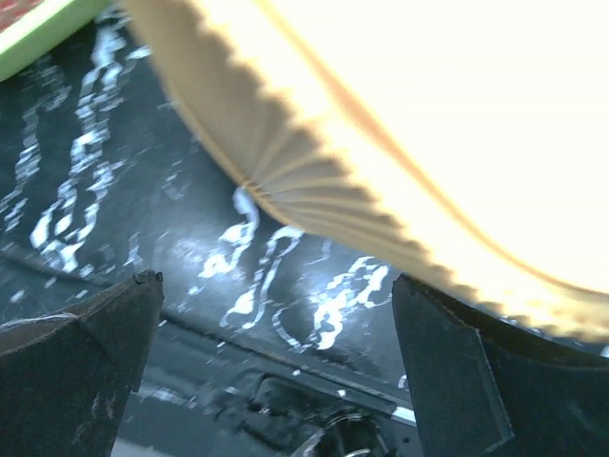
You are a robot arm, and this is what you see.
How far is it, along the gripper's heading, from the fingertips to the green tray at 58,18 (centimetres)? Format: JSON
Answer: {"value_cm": 19.1}
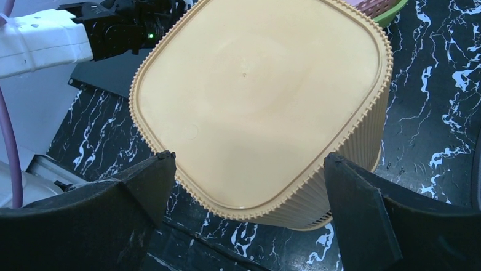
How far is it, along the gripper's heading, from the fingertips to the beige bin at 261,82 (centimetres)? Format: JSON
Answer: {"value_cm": 8.7}
